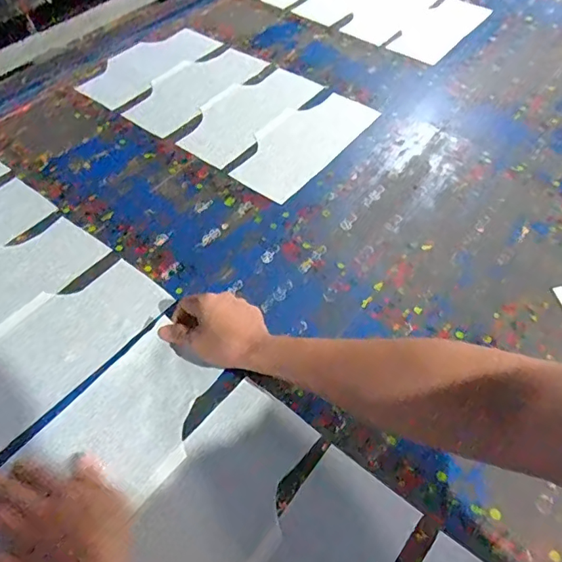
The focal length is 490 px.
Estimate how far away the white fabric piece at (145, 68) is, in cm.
91.8
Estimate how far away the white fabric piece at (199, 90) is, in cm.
89.7
